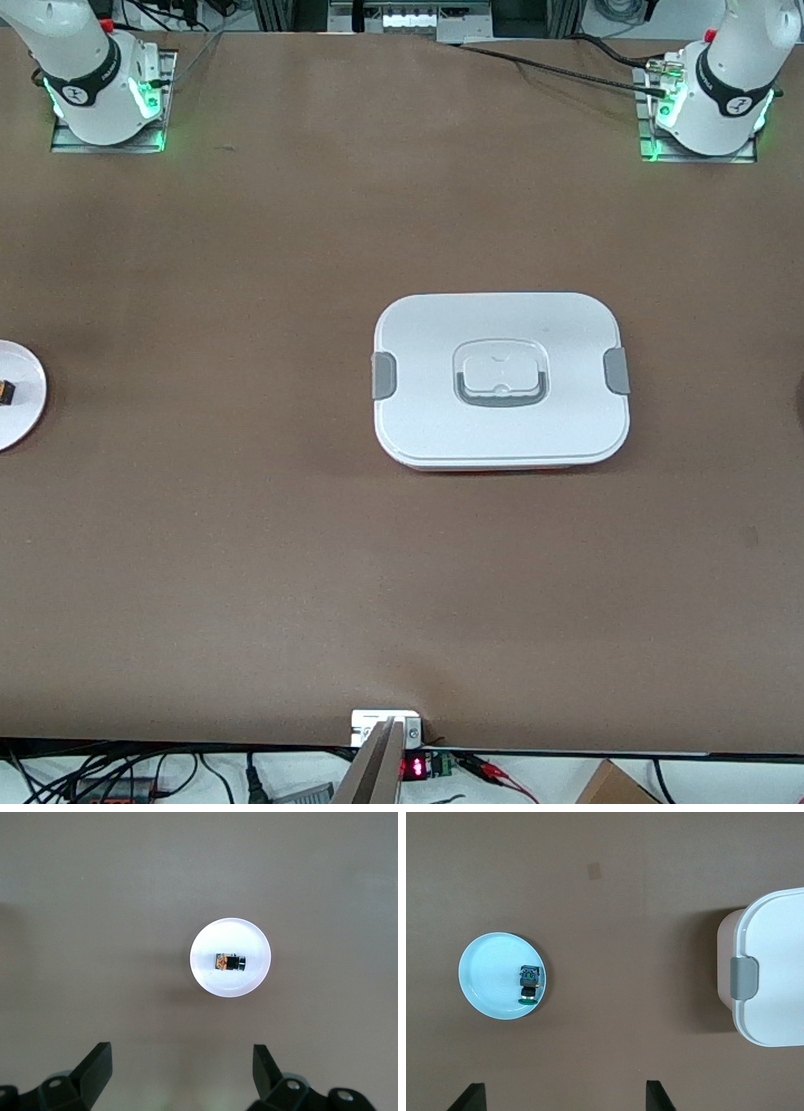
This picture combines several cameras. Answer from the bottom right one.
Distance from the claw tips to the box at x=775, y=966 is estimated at fifteen inches.
